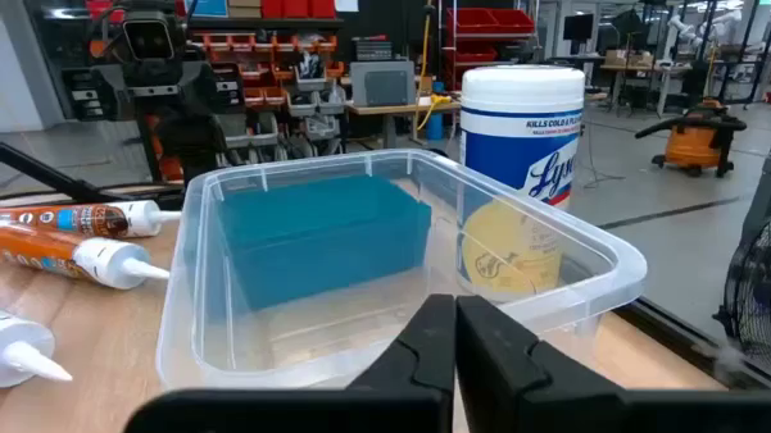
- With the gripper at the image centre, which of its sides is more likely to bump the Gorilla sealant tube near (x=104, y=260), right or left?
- Left.
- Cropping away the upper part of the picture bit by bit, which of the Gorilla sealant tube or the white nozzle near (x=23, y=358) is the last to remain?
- The white nozzle.
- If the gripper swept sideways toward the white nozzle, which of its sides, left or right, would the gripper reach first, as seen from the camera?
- Right.
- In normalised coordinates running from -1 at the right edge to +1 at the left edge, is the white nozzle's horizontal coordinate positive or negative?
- Positive.
